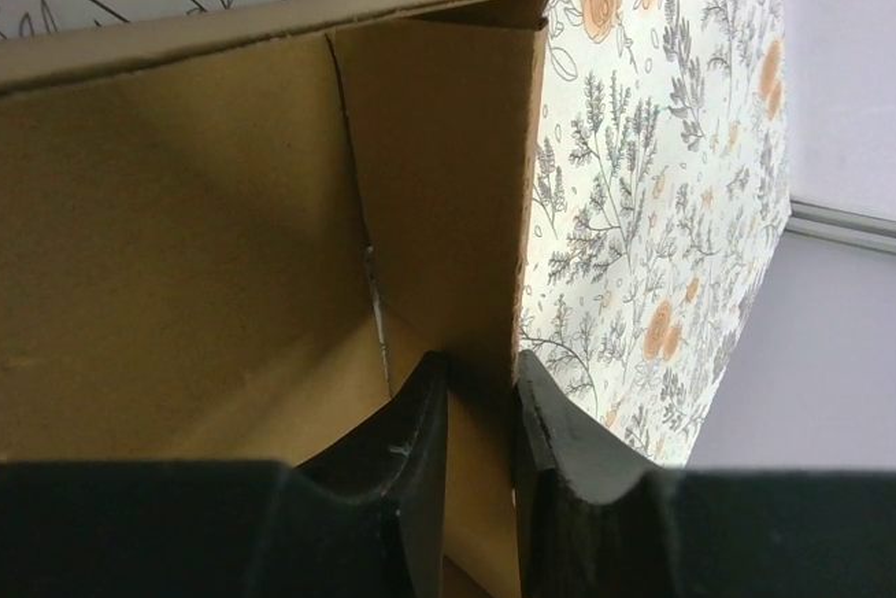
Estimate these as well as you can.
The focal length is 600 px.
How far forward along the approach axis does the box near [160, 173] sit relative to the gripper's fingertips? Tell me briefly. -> Close to 0.005 m.
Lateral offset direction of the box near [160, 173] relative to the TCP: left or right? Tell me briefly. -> I'm going with left.
